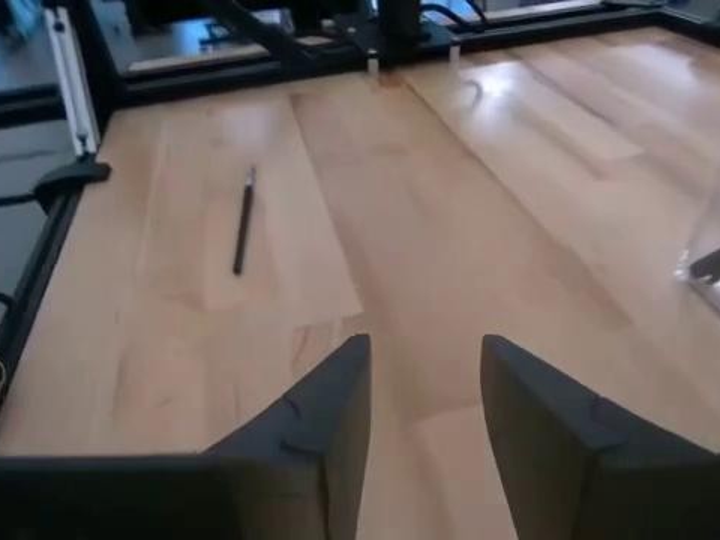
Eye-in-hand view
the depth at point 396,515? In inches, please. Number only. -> 7.7
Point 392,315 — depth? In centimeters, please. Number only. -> 28.2
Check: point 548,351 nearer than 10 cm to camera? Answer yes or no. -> no
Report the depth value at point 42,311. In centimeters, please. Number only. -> 31.5
